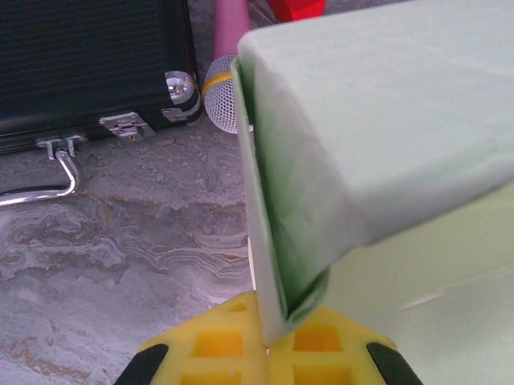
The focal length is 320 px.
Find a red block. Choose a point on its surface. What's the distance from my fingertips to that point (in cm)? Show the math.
Where the fingertips would meet: at (265, 311), depth ≈ 9.3 cm
Red block: at (307, 11), depth ≈ 24.6 cm
Forward = object depth - fingertip depth = 24.6 - 9.3 = 15.3 cm
Right of the fingertips ≈ 3.6 cm
Down from the fingertips ≈ -17.8 cm
Distance = sqrt(forward^2 + right^2 + down^2) = sqrt(15.3^2 + 3.6^2 + (-17.8)^2) = 23.7 cm
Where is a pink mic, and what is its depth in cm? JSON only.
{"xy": [230, 12], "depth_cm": 24.0}
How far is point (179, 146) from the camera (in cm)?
25.6
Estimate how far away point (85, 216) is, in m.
0.247
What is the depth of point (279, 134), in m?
0.060
